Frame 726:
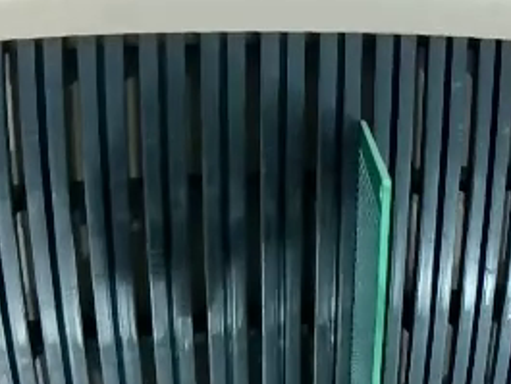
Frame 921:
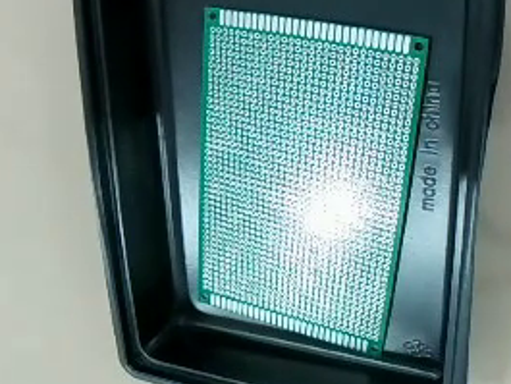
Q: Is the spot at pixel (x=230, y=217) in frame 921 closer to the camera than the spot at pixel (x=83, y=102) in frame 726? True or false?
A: false
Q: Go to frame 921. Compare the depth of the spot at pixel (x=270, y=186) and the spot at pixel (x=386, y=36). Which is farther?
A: the spot at pixel (x=270, y=186)
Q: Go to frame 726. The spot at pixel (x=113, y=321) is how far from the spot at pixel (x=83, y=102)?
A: 62 mm
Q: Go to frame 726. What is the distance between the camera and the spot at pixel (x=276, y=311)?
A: 200 mm
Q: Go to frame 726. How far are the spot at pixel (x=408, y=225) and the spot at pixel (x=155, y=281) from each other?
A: 75 mm
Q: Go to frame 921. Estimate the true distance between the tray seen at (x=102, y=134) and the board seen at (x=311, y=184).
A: 76 mm
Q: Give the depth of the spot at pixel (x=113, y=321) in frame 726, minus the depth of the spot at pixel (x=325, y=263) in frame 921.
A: -61 mm
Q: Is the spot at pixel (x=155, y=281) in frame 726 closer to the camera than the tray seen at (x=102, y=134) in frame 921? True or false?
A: true
